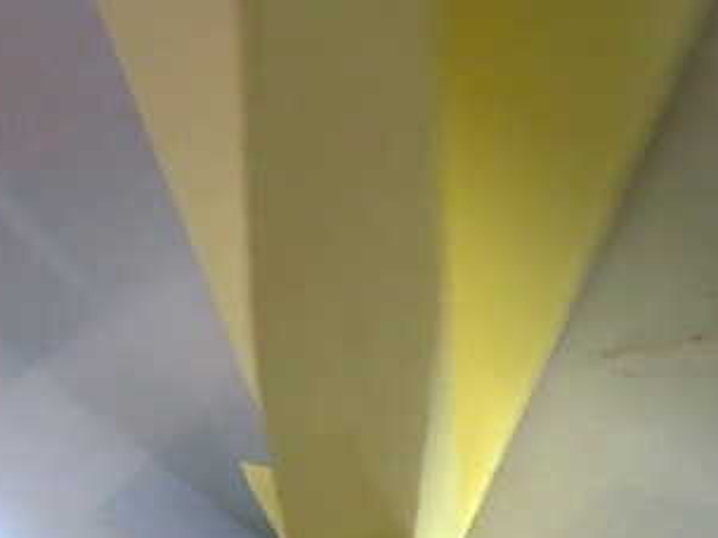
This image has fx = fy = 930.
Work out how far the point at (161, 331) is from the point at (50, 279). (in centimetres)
3.8
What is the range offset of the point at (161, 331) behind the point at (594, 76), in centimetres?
9.4
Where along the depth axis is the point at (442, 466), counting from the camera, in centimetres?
11.5
